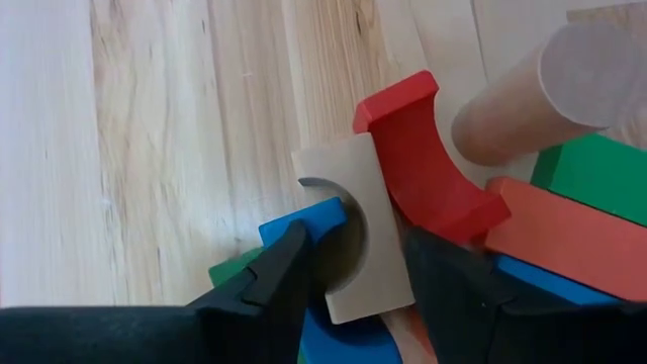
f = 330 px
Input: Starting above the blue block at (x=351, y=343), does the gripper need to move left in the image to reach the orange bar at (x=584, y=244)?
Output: no
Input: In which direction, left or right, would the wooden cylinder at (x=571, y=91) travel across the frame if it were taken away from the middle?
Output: right
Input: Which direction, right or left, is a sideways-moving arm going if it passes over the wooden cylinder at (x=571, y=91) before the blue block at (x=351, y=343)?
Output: left
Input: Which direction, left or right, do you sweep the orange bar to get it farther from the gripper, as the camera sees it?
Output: right
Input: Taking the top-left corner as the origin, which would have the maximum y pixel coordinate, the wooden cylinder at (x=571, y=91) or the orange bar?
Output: the orange bar
